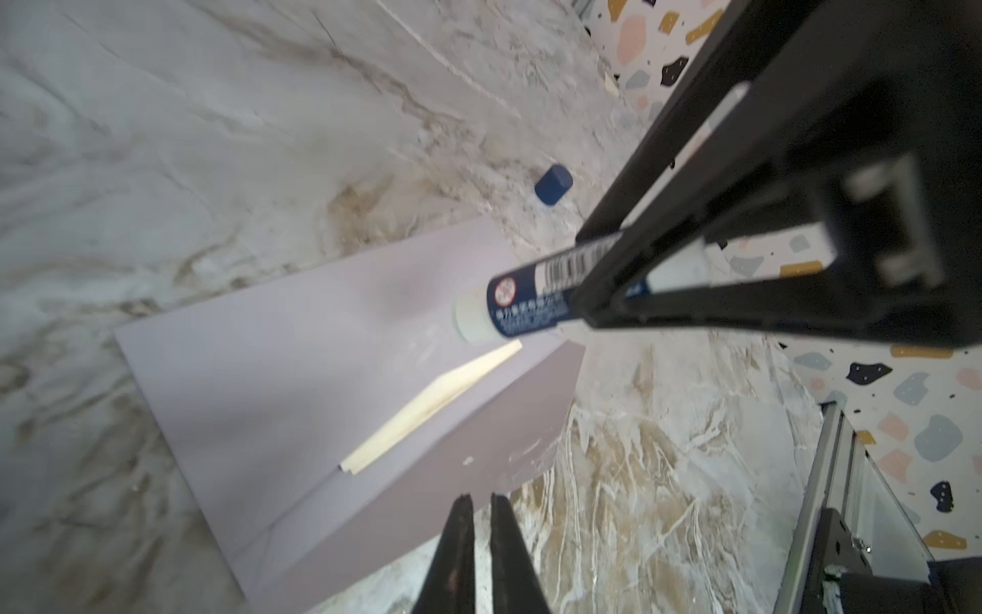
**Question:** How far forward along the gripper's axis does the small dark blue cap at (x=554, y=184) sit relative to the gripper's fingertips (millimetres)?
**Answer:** Roughly 259 millimetres

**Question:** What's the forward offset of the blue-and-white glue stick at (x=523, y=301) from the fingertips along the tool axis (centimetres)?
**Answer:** Roughly 5.2 centimetres

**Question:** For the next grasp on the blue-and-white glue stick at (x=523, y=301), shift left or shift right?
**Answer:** Right

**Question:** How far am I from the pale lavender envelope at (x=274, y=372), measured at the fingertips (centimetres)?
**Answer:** Roughly 11.9 centimetres

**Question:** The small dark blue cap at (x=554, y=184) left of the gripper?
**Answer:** No

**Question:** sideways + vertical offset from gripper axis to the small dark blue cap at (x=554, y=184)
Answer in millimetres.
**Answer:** Right by 66 millimetres and up by 54 millimetres

